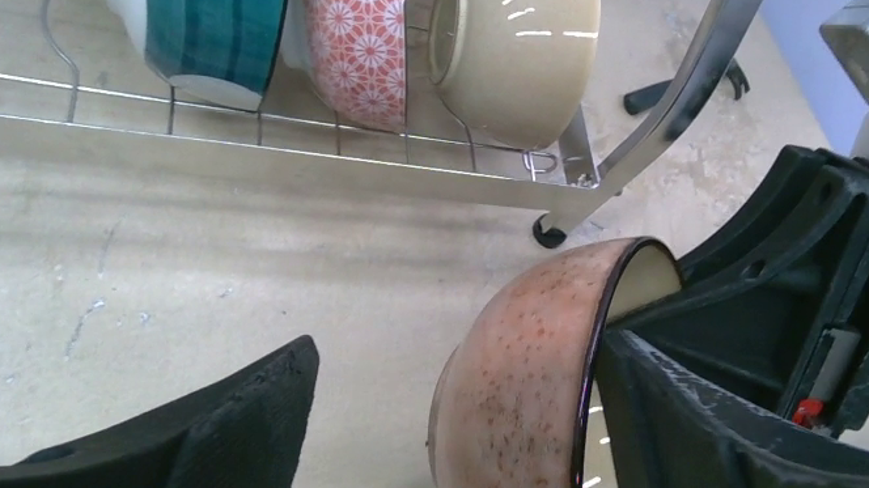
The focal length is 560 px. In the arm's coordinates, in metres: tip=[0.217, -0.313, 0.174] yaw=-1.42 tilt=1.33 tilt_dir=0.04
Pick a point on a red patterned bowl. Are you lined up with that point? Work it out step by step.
Red patterned bowl: at (355, 22)
Spot straight below the gripper: (446, 360)
Error right in the image ≈ -0.038 m
Error up in the image ≈ 0.144 m
Image right, in the arm's axes = (cos(yaw), sin(yaw)) = (cos(-1.42), sin(-1.42)) = (0.150, -0.989)
Image up, in the arm's axes = (-sin(yaw), cos(yaw)) = (0.989, 0.150)
Move = error right * image right + error up * image up = -0.038 * (0.150, -0.989) + 0.144 * (0.989, 0.150) = (0.137, 0.059) m
Target = tip + move = (0.217, -0.313) + (0.137, 0.059) = (0.354, -0.254) m
Length of the move = sqrt(0.137^2 + 0.059^2) = 0.149 m
Lined up (within 0.02 m)? 0.149 >= 0.02, so no
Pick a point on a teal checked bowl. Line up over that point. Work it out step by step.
Teal checked bowl: at (215, 3)
Spot straight below the gripper: (446, 360)
Error right in the image ≈ -0.088 m
Error up in the image ≈ 0.131 m
Image right, in the arm's axes = (cos(yaw), sin(yaw)) = (cos(-1.42), sin(-1.42)) = (0.150, -0.989)
Image up, in the arm's axes = (-sin(yaw), cos(yaw)) = (0.989, 0.150)
Move = error right * image right + error up * image up = -0.088 * (0.150, -0.989) + 0.131 * (0.989, 0.150) = (0.116, 0.107) m
Target = tip + move = (0.217, -0.313) + (0.116, 0.107) = (0.333, -0.206) m
Length of the move = sqrt(0.116^2 + 0.107^2) = 0.158 m
Lined up before moving (within 0.02 m)? 0.158 >= 0.02, so no
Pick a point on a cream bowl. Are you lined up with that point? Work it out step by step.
Cream bowl: at (516, 35)
Spot straight below the gripper: (446, 360)
Error right in the image ≈ 0.034 m
Error up in the image ≈ 0.166 m
Image right, in the arm's axes = (cos(yaw), sin(yaw)) = (cos(-1.42), sin(-1.42)) = (0.150, -0.989)
Image up, in the arm's axes = (-sin(yaw), cos(yaw)) = (0.989, 0.150)
Move = error right * image right + error up * image up = 0.034 * (0.150, -0.989) + 0.166 * (0.989, 0.150) = (0.169, -0.009) m
Target = tip + move = (0.217, -0.313) + (0.169, -0.009) = (0.386, -0.322) m
Length of the move = sqrt(0.169^2 + (-0.009)^2) = 0.169 m
Lined up (within 0.02 m)? 0.169 >= 0.02, so no
